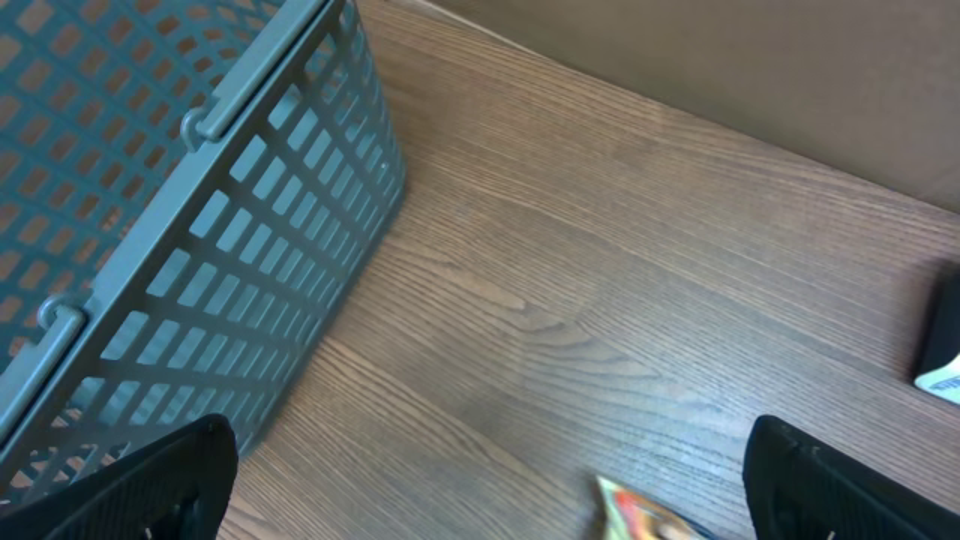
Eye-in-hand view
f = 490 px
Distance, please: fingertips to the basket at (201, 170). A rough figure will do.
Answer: The basket at (201, 170) sits 20 cm from the gripper's fingertips.
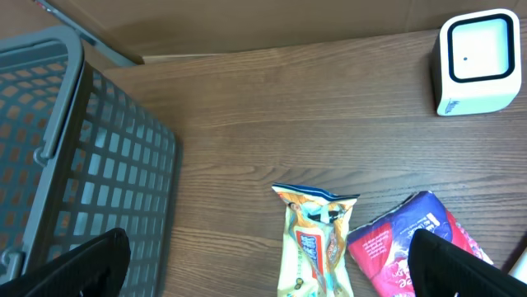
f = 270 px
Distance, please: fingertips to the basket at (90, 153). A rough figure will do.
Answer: The basket at (90, 153) sits 32 cm from the gripper's fingertips.
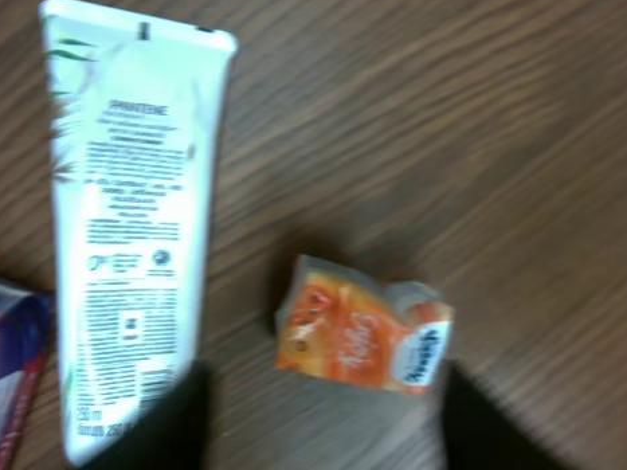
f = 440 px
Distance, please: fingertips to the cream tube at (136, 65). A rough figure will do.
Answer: The cream tube at (136, 65) sits 15 cm from the gripper's fingertips.
